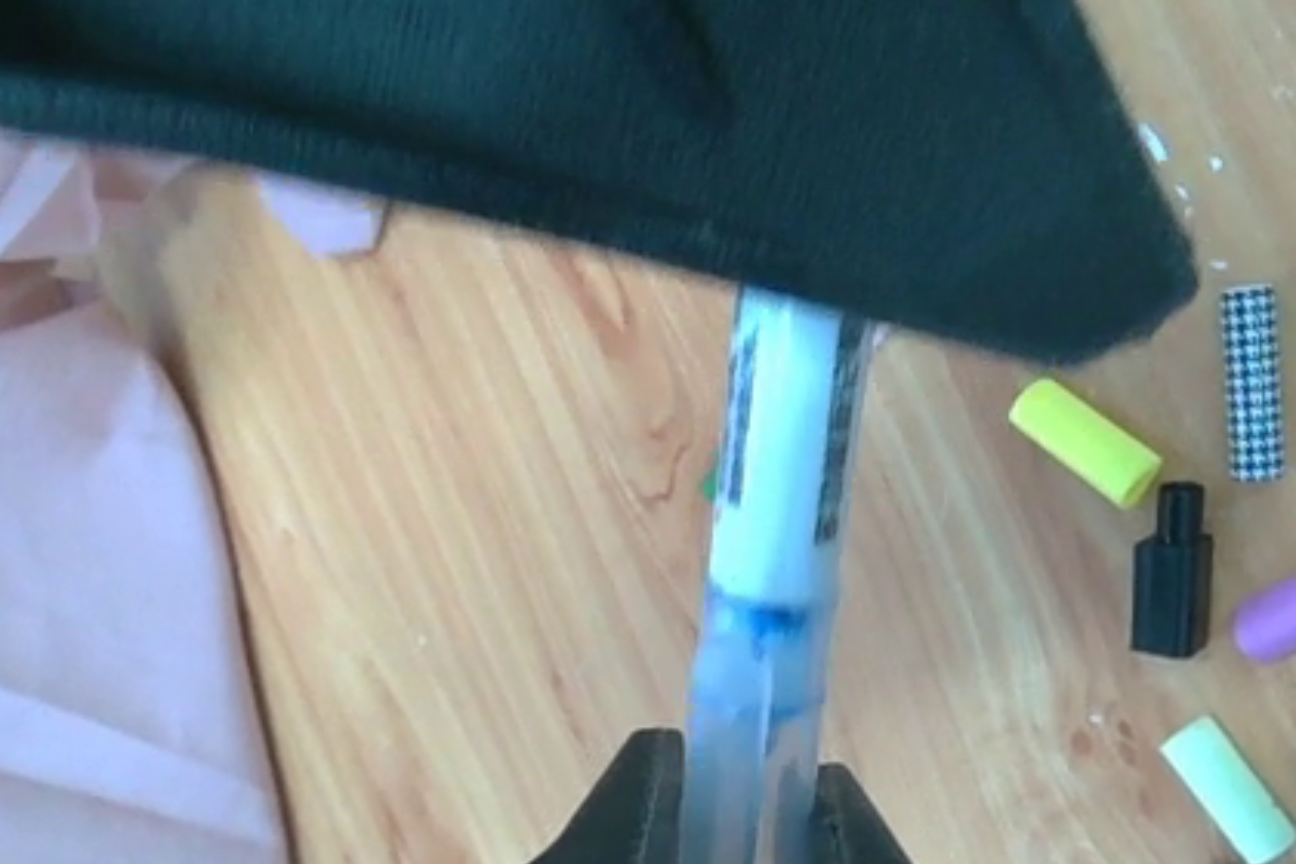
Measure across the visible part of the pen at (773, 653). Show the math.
Actual size ≈ 1.1 cm
Endpoints: (697, 644), (826, 660)
Size in the image = √((826 - 697)² + (660 - 644)²) = 130 px
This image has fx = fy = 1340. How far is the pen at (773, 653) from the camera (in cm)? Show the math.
Distance from the camera = focal length × actual size / size in the image = 1340 × 1.1 / 130 = 11.3 cm
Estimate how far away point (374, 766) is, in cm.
48.9
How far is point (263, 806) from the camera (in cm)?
53.1
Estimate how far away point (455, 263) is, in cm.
38.7
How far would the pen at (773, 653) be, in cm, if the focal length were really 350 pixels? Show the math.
Distance from the camera = focal length × actual size / size in the image = 350 × 1.1 / 130 = 3.0 cm
